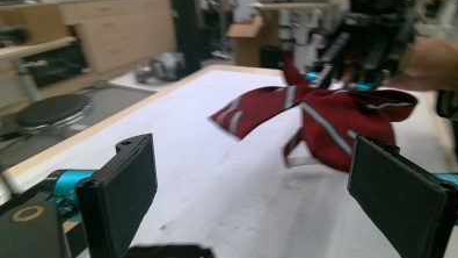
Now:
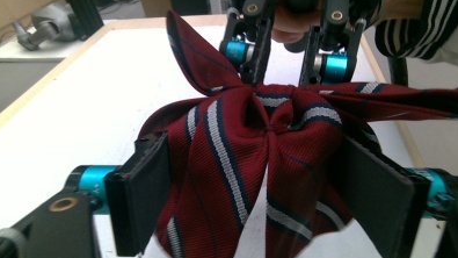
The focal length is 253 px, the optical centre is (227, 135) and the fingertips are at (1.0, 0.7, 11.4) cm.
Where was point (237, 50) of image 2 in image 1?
[311, 76]
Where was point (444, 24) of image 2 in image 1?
out of view
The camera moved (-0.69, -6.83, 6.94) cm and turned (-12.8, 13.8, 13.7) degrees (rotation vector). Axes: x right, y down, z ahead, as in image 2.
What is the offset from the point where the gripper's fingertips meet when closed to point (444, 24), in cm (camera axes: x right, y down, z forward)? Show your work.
Match in image 1: out of view, so can't triangulate
Depth ~ 19.3 cm
Right of the camera ~ 16.8 cm
Down from the camera ~ -8.6 cm
From the fingertips = (right, down, depth) - fingertips = (16.8, -8.6, 19.3) - (1.0, 0.7, 11.4) = (15.8, -9.3, 7.9) cm
If I closed now, would that point be between the fingertips? no
